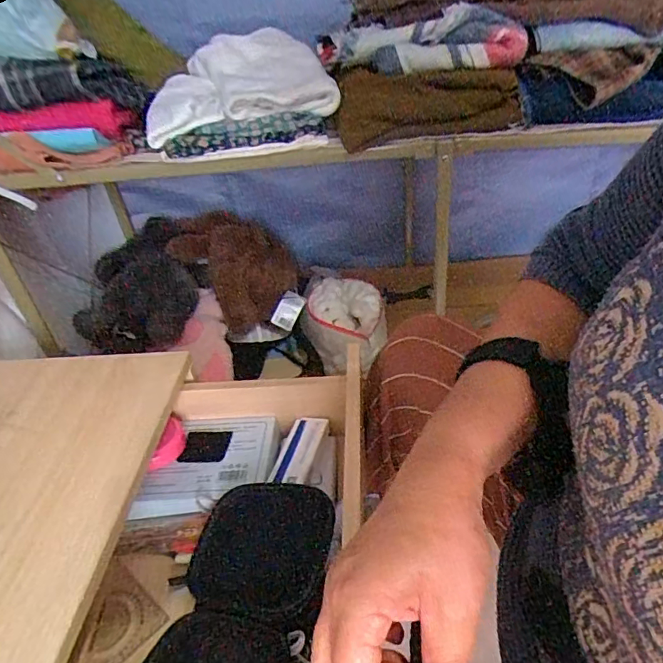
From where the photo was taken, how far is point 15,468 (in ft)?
1.73

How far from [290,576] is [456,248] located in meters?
0.93

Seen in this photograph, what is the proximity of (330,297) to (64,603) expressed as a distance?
719 millimetres

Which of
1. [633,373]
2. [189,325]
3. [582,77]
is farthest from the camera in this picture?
[189,325]

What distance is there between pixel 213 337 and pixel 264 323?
0.11 metres

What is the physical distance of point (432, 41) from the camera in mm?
676

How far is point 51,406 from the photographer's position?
0.60 meters

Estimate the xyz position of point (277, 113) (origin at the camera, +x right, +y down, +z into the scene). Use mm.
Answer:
(-69, -286, 701)

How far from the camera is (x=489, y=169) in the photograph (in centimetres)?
106.4

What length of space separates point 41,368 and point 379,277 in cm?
79.5

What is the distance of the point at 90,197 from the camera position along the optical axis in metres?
1.09

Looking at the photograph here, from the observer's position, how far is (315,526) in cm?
47.5

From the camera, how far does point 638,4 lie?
0.69m

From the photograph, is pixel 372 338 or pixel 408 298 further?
pixel 408 298

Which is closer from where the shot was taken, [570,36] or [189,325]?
[570,36]

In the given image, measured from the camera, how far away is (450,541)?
0.23 meters

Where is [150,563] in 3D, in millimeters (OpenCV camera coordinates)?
(-192, 250, 541)

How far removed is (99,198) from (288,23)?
1.651ft

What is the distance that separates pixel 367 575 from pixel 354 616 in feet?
0.06

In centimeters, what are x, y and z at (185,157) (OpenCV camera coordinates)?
(-18.7, -22.5, 69.9)

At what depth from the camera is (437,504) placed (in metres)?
0.23

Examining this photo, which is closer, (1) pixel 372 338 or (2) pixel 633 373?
(2) pixel 633 373

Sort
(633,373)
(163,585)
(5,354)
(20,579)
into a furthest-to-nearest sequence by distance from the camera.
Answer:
1. (5,354)
2. (163,585)
3. (20,579)
4. (633,373)
